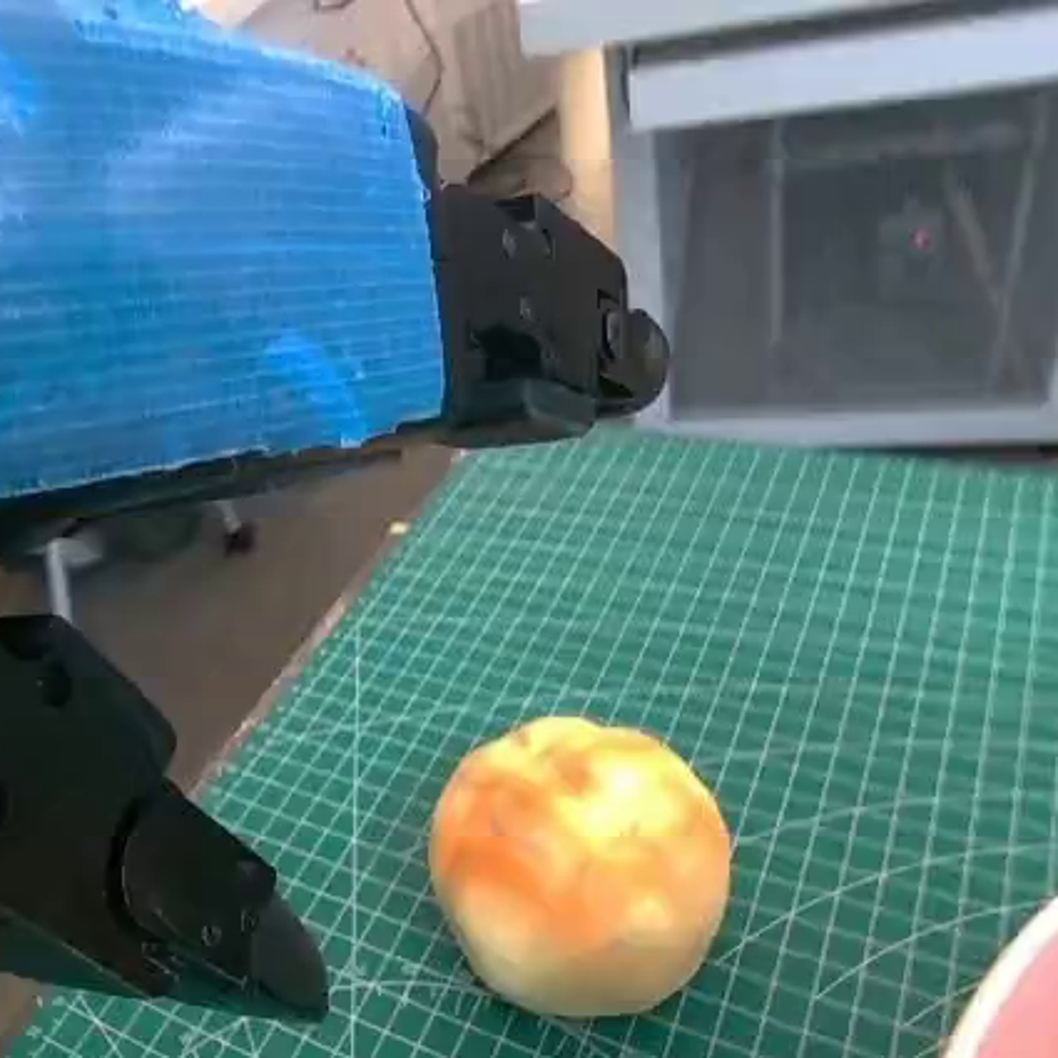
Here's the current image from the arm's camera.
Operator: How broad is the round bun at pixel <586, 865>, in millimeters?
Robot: About 75 millimeters, judging by the image.
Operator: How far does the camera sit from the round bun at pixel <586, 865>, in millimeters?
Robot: The round bun at pixel <586, 865> sits about 227 millimeters away.
